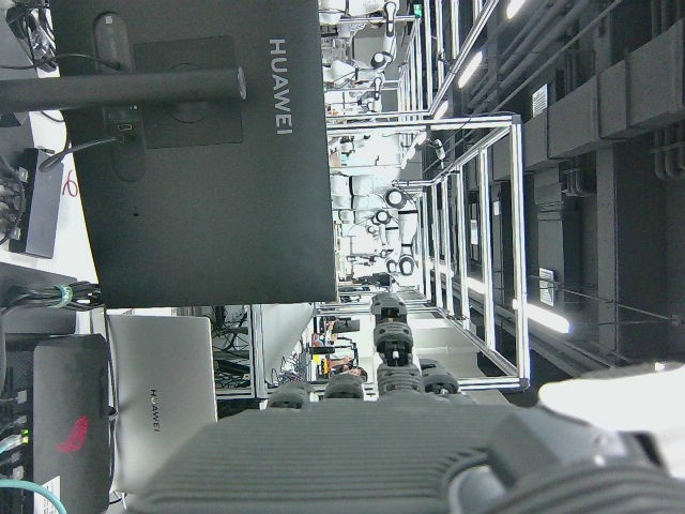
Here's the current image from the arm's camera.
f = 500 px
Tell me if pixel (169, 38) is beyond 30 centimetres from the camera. yes
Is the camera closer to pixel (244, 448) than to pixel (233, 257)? yes
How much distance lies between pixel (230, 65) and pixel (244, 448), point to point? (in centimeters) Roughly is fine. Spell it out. fifty-nine centimetres
